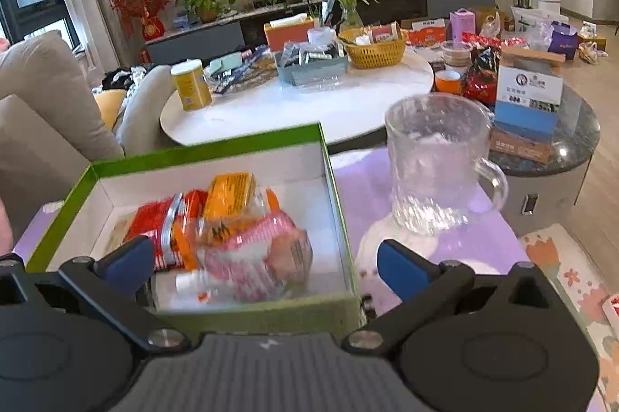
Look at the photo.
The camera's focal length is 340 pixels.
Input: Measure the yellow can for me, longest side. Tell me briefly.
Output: Estimated 5.2 inches.
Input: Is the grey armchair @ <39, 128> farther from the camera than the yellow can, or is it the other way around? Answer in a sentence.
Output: The yellow can is further.
